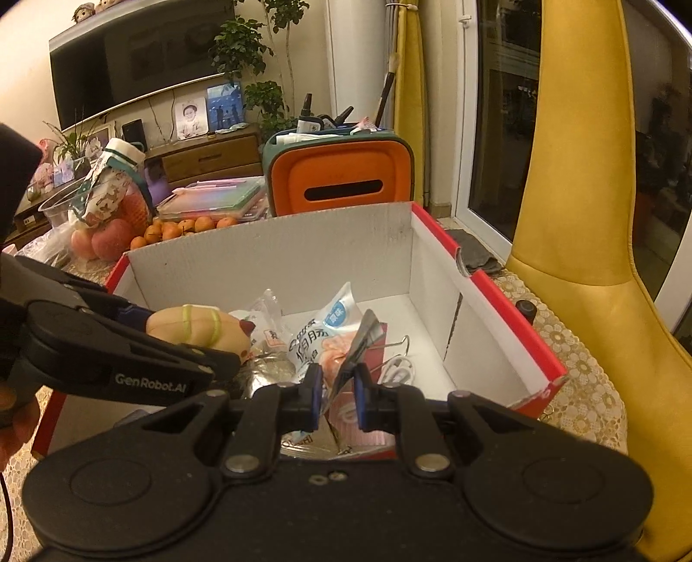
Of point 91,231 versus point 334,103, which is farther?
point 334,103

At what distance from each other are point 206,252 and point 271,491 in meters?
0.258

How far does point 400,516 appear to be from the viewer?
43 millimetres

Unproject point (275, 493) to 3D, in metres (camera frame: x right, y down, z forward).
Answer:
(-0.011, 0.035, 0.048)

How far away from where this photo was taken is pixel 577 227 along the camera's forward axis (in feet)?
0.982

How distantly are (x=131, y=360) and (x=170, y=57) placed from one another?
6.395 feet

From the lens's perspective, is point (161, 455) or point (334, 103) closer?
point (161, 455)

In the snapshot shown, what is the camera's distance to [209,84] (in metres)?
1.455

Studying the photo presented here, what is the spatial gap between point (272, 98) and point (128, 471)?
1793 mm

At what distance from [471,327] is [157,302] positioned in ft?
0.936

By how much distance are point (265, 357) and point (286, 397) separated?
14.8cm

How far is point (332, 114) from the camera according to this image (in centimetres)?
150.0

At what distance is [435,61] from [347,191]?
48.35 inches

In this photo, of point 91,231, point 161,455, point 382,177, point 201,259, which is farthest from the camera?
point 91,231

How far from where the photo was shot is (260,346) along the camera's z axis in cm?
24.5

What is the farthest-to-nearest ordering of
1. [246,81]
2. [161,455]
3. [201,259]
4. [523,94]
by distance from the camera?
[246,81] > [523,94] > [201,259] > [161,455]

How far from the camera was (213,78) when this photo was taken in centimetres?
143.9

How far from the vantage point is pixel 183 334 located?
7.05 inches

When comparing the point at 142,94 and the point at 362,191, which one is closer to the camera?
the point at 362,191

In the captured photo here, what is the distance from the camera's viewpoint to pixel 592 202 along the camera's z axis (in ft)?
0.905

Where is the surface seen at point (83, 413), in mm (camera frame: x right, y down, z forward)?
(-165, 76, 148)

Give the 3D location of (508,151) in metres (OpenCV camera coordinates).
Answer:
(0.895, -0.765, 1.408)

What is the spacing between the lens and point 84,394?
0.085 m
